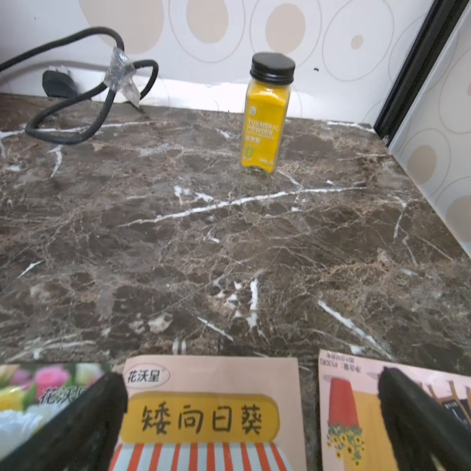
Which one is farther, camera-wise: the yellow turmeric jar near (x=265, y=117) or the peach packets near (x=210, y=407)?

yellow turmeric jar

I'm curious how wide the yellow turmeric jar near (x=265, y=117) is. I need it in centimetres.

4.1

